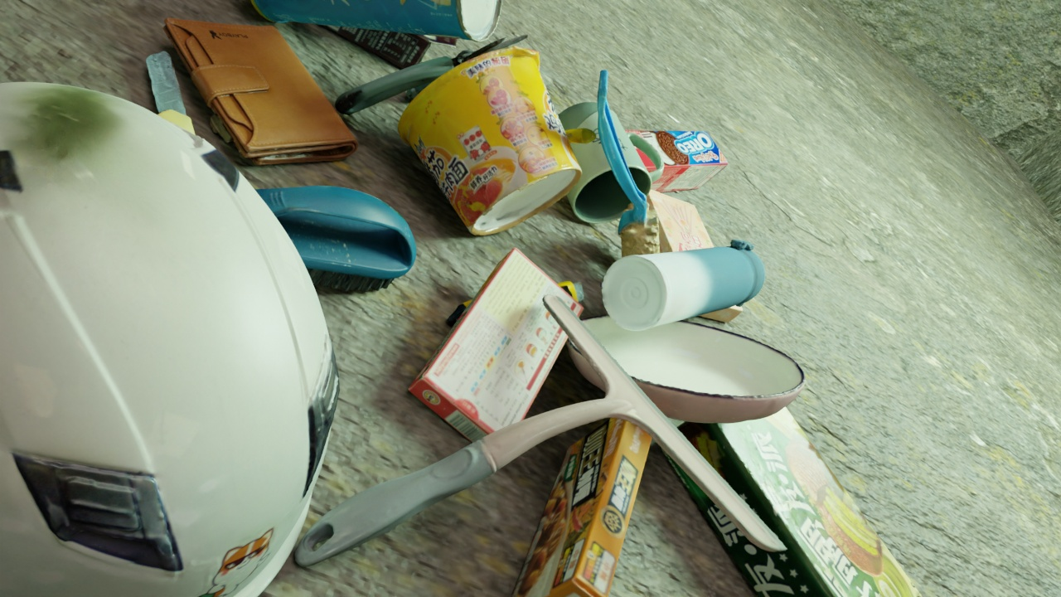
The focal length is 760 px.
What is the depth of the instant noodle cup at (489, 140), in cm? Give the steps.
Edge pixels: (456, 65), (537, 214)
Actual span across the line of sight ≈ 14.5 cm
Span in the image = √((537 - 456)² + (214 - 65)²) = 170 px
Distance = focal length · actual span / span in the image = 760 · 14.5 / 170 = 64.8 cm
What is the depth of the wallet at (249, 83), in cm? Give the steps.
Edge pixels: (165, 21), (356, 149)
Actual span across the line of sight ≈ 17.9 cm
Span in the image = √((356 - 165)² + (149 - 21)²) = 230 px
Distance = focal length · actual span / span in the image = 760 · 17.9 / 230 = 59.1 cm
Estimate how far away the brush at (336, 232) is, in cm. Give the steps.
Edge pixels: (257, 190), (413, 264)
Actual span across the line of sight ≈ 11.5 cm
Span in the image = √((413 - 257)² + (264 - 190)²) = 173 px
Distance = focal length · actual span / span in the image = 760 · 11.5 / 173 = 50.5 cm
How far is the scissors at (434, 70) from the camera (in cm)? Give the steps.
Edge pixels: (334, 107), (527, 36)
Actual span across the line of sight ≈ 17.5 cm
Span in the image = √((527 - 334)² + (107 - 36)²) = 206 px
Distance = focal length · actual span / span in the image = 760 · 17.5 / 206 = 64.6 cm
